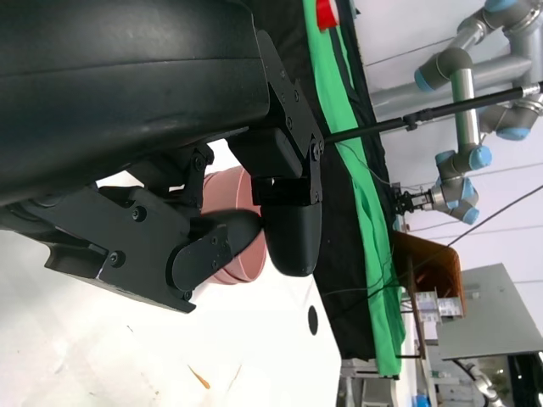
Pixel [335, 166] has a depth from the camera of 92.4 cm.
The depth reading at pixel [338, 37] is 96.5 cm.
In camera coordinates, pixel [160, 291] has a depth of 9.5 cm.
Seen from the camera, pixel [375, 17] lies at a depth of 168.6 cm.
